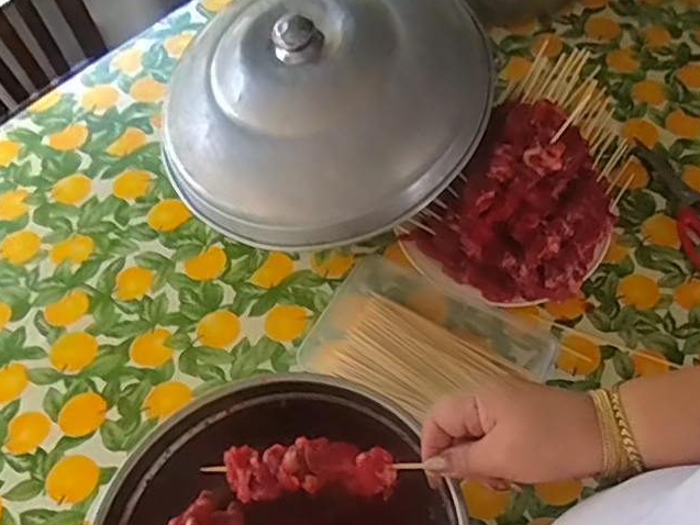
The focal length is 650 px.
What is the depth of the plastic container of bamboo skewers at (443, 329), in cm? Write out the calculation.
Edges: (335, 291), (545, 378)
Physical size: about 24.0 cm
Apparent size = sqrt((545 - 335)^2 + (378 - 291)^2) = 227 px
Distance = focal length * physical size / apparent size = 650 * 24.0 / 227 = 68.7 cm
